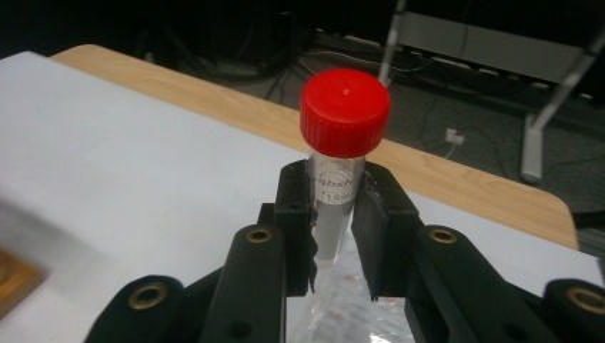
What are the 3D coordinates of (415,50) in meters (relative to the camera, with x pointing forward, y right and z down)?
(1.893, 0.698, -0.735)

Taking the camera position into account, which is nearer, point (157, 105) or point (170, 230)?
point (170, 230)

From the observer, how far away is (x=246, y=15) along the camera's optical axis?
1.407 metres

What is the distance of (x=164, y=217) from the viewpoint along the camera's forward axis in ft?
0.956

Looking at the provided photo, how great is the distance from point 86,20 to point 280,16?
0.833 metres

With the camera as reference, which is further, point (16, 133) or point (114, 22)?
point (114, 22)

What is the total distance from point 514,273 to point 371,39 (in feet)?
6.523

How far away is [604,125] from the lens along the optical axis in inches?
60.23

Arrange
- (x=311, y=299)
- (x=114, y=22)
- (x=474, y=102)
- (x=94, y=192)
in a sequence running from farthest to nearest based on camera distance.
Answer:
(x=474, y=102), (x=114, y=22), (x=94, y=192), (x=311, y=299)

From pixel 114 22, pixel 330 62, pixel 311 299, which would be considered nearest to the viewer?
pixel 311 299

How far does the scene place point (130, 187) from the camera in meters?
0.315

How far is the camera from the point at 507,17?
57.31 inches

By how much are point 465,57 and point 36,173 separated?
5.294 feet

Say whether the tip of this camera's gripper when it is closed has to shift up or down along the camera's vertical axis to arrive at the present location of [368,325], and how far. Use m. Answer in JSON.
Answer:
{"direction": "down", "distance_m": 0.104}

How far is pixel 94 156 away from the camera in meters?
0.344

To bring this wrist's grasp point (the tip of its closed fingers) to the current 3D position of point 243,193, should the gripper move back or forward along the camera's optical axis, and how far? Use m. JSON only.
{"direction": "forward", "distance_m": 0.204}

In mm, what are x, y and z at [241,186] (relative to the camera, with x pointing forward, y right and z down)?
(323, -62, 16)

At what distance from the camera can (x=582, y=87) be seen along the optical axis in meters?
1.644

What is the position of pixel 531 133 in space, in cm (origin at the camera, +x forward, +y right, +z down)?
(138.4, 103.2, -16.7)

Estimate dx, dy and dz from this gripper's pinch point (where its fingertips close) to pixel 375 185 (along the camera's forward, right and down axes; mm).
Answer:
(-30, 11, -3)

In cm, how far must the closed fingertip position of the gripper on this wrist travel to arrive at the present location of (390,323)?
15.9

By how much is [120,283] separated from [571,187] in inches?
60.63

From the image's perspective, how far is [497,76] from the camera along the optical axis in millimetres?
1810

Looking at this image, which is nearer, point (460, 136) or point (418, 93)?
point (460, 136)

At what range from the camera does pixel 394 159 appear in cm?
39.2

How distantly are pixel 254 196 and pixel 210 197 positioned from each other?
44 millimetres

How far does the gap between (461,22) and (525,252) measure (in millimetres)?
1413
